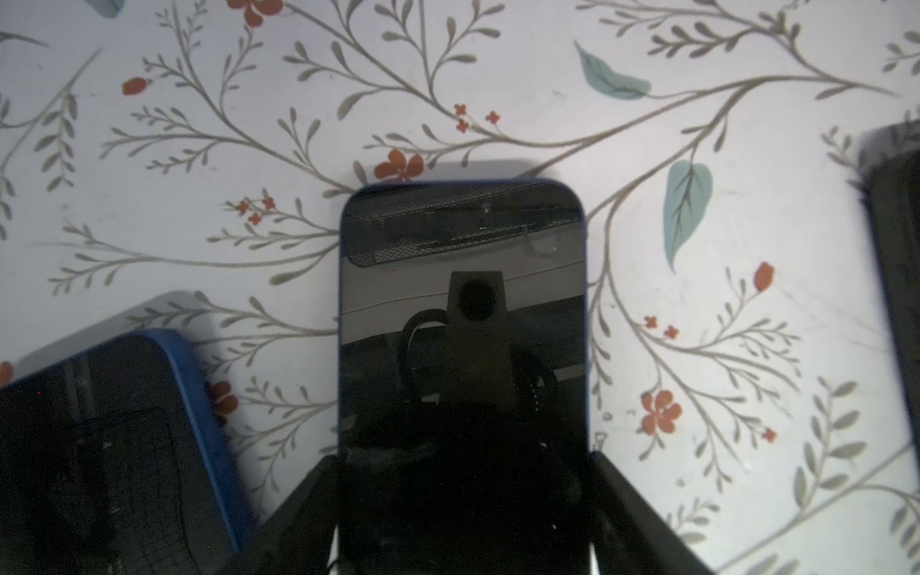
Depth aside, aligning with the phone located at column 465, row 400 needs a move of 0.001 meters right and 0.023 meters up.
